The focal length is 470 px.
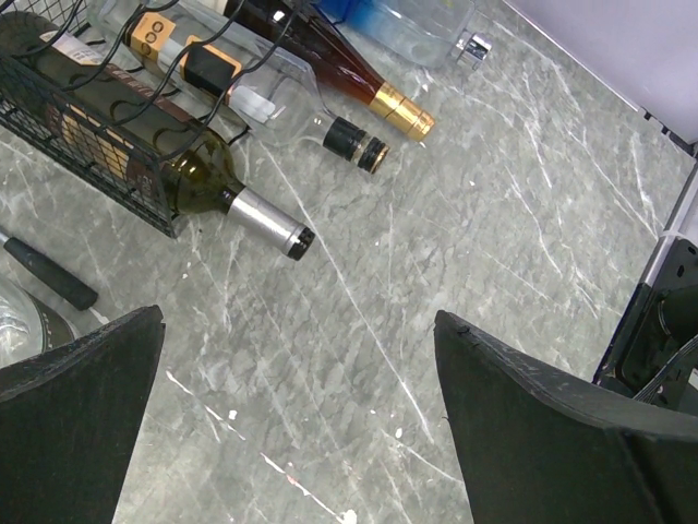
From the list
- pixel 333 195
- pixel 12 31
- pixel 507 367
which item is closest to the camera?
pixel 507 367

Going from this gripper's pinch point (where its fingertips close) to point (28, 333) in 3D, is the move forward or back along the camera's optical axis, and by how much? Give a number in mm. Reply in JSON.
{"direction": "forward", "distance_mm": 97}

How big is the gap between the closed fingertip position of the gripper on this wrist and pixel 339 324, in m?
0.275

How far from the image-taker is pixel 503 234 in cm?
50.2

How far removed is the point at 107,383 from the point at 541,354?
444 mm

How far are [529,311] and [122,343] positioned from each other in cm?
43.8

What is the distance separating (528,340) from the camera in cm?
47.3

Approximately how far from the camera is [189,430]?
0.358 metres

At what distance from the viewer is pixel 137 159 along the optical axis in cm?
31.9

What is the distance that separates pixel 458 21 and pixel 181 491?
1.604ft

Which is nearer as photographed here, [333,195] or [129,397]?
[129,397]

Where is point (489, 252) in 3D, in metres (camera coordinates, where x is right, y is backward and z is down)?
(0.142, -0.490, -0.009)

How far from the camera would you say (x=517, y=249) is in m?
0.501

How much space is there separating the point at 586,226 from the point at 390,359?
0.282 m

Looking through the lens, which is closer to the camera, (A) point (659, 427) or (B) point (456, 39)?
(A) point (659, 427)

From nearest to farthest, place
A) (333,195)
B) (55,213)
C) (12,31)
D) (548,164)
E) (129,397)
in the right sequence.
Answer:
(129,397) → (12,31) → (55,213) → (333,195) → (548,164)

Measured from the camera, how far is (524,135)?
0.553 m

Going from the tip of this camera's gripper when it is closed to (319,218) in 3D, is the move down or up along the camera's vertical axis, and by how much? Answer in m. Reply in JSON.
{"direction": "up", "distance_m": 0.059}

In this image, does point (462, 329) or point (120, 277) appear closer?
point (462, 329)

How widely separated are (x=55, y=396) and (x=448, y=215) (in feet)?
1.444

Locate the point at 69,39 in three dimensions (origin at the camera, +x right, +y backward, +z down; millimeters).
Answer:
(-215, -345, -171)

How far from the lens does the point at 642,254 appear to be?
550 mm

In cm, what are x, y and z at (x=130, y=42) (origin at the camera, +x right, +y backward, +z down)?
(-18.3, -38.0, -18.4)

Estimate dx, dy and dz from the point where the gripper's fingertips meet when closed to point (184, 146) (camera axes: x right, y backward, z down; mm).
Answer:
(-103, -188, -102)

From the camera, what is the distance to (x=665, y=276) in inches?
21.15

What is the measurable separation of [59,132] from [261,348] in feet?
0.767

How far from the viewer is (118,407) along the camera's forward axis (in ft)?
0.371
